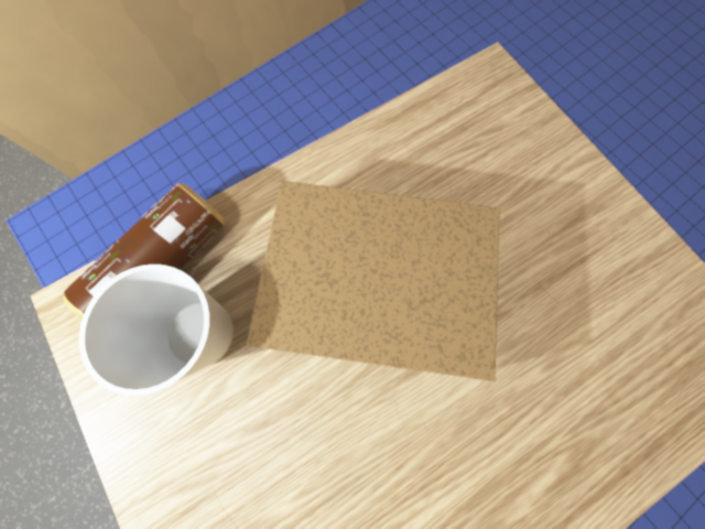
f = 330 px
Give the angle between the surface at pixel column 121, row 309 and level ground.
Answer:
about 81 degrees
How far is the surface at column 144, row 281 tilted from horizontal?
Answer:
about 81 degrees
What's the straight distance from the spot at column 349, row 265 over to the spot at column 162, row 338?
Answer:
about 7.1 inches
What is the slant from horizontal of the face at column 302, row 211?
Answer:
about 0 degrees
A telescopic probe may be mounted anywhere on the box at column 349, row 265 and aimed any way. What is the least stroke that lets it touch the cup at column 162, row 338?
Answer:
about 0.9 inches
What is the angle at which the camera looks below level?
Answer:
about 75 degrees
